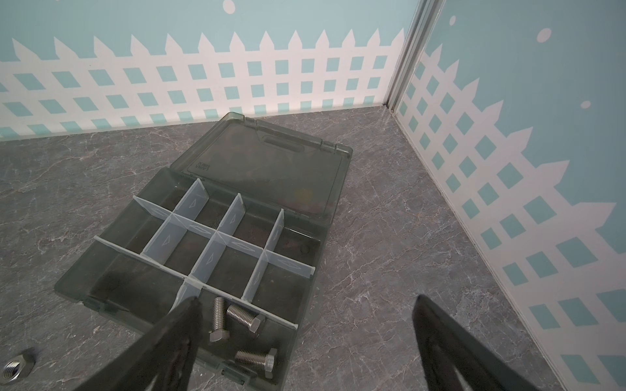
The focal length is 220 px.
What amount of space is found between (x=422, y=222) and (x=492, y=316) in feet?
0.51

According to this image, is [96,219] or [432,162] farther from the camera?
[432,162]

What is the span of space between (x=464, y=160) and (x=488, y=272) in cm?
19.6

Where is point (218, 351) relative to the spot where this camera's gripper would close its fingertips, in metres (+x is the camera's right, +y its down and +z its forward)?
(-0.110, 0.143, 0.180)

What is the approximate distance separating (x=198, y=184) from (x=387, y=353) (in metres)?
0.36

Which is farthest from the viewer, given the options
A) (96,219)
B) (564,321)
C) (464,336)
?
(96,219)

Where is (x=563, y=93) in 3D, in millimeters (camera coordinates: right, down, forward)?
(324, -111, 277)

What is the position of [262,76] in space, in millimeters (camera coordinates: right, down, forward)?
(-104, -238, 505)

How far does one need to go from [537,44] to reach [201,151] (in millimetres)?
557

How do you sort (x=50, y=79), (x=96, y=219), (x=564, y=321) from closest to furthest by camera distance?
1. (x=564, y=321)
2. (x=96, y=219)
3. (x=50, y=79)

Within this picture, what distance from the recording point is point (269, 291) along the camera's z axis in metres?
0.32

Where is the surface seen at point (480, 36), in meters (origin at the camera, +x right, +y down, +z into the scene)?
(0.292, -0.239, 0.368)

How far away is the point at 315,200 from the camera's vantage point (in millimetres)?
409

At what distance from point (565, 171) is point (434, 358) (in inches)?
14.31

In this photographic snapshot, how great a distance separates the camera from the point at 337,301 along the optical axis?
31.9 centimetres

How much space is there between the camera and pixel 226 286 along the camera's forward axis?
0.32 metres

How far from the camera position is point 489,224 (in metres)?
0.40

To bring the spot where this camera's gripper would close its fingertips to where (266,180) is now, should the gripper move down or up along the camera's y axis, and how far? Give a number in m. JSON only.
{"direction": "up", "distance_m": 0.063}

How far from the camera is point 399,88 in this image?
0.57 meters

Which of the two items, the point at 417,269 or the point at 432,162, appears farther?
the point at 432,162

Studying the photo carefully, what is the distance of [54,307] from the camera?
29.4cm

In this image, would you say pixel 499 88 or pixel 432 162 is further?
pixel 432 162

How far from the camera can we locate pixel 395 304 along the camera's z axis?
0.32 m

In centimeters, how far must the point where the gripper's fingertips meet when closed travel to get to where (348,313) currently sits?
25.3

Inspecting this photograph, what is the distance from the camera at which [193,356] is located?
0.09m

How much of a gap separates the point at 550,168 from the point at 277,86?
0.51 metres

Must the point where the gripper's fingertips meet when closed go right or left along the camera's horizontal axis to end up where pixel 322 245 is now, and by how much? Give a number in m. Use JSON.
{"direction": "right", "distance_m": 0.023}
